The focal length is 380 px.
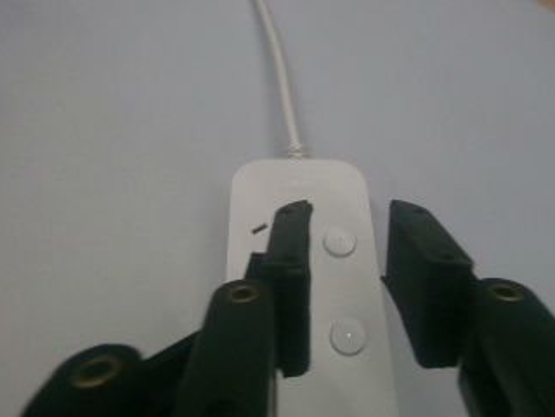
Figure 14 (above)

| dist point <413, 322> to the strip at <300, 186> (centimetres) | 11.3 |
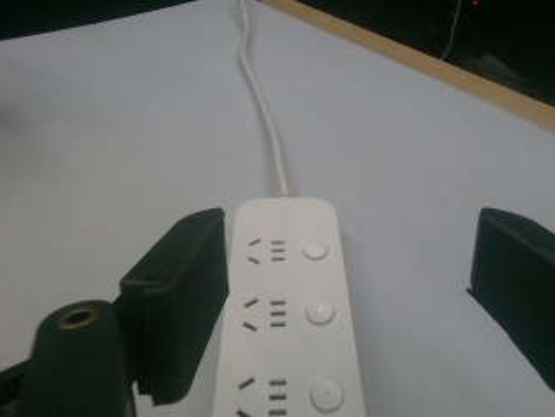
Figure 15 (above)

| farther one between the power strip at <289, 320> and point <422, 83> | point <422, 83> |
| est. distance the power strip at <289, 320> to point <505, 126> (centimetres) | 33.9 |
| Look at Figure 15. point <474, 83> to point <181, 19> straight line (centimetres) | 43.2 |
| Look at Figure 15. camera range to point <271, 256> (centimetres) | 22.6 |
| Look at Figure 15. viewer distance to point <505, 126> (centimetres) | 38.6 |
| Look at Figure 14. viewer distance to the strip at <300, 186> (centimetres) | 18.6 |
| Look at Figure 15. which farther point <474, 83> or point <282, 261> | point <474, 83> |
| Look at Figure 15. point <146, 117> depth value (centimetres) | 38.8 |
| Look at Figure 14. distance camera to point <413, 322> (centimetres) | 8.0 |
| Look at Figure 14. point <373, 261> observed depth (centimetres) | 16.7 |
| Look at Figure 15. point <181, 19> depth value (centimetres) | 58.1 |
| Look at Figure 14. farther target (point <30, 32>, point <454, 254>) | point <30, 32> |
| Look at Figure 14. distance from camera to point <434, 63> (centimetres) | 27.9 |
